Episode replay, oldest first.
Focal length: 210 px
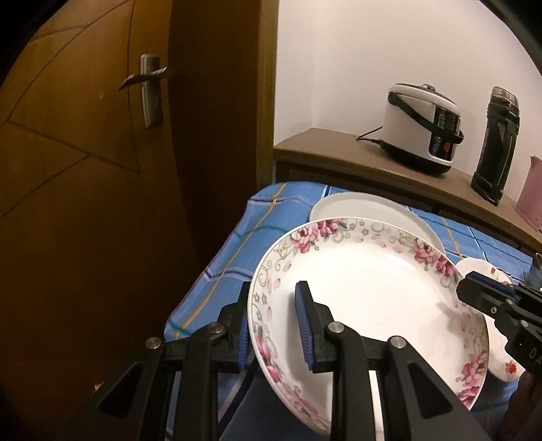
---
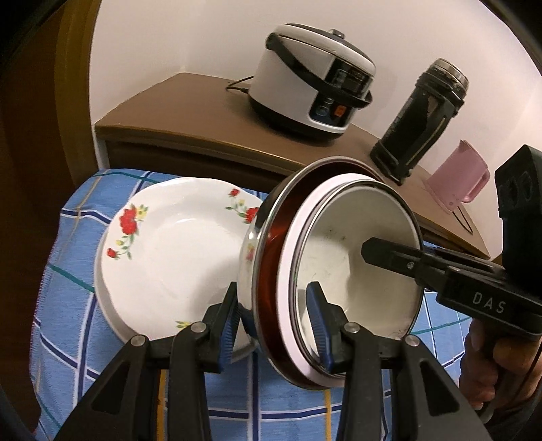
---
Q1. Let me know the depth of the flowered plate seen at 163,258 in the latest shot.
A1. 18.7 centimeters

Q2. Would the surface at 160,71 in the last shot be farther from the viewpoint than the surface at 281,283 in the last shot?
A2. yes

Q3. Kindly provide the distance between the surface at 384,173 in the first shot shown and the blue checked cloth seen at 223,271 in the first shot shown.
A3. 34.0 centimeters

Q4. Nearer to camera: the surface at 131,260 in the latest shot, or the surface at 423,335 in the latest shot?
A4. the surface at 131,260 in the latest shot

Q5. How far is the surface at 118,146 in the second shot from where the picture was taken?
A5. 24.7 centimeters

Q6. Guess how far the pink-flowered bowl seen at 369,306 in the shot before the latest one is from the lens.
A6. 13.3 centimeters

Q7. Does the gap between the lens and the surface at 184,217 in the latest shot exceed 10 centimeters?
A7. yes

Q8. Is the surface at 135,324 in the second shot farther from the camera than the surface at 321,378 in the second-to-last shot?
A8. yes

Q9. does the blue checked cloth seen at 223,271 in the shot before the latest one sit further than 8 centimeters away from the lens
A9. yes

